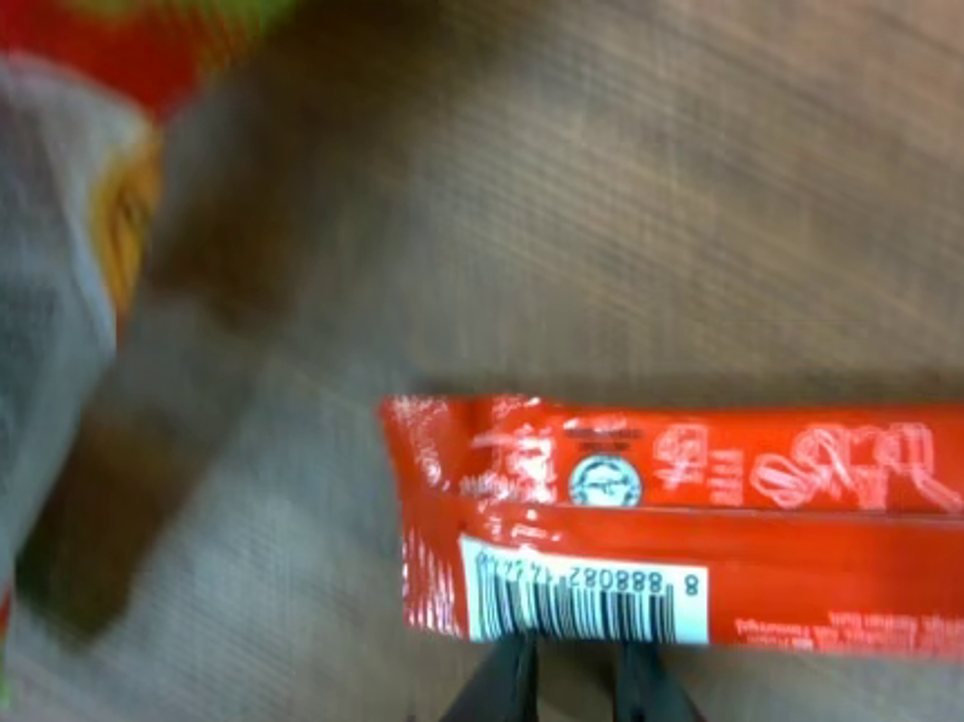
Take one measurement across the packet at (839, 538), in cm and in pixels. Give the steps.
True span ≈ 2.6 cm
Opposite edges: (839, 651), (840, 409)
Span in pixels = √((840 - 839)² + (651 - 409)²) = 242 px
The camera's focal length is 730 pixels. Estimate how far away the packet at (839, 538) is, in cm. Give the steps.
Distance from the camera = focal length · true span / span in pixels = 730 · 2.6 / 242 = 7.8 cm
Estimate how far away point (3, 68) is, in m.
0.06
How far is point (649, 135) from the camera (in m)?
0.09
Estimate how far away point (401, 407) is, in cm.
8.8
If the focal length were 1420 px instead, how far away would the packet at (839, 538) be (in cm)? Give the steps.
Distance from the camera = focal length · true span / span in pixels = 1420 · 2.6 / 242 = 15.3 cm
